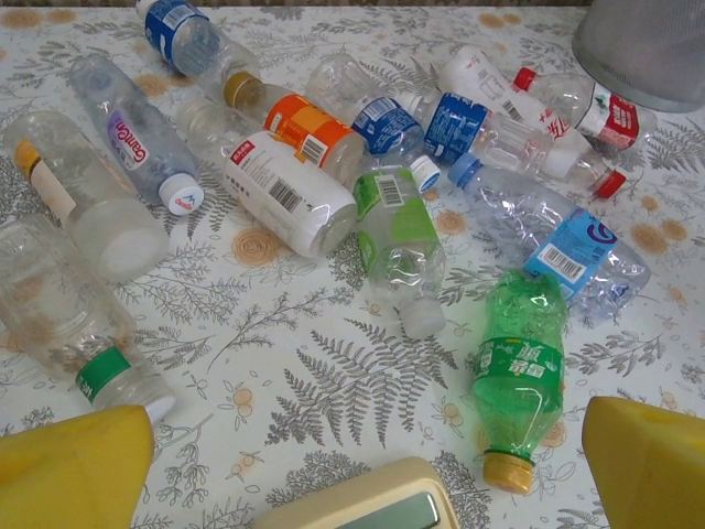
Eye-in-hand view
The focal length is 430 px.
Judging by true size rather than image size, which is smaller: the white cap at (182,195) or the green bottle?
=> The white cap.
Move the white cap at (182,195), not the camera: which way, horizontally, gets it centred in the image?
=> Right.
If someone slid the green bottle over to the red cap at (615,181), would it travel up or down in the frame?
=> Up.
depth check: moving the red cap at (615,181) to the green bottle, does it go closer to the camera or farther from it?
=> Closer.
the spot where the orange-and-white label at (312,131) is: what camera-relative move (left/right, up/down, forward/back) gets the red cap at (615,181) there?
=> Left: 32 centimeters, up: 3 centimeters, back: 8 centimeters.
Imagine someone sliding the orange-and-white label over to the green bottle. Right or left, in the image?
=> Right.
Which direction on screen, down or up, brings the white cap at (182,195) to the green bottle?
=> Down.
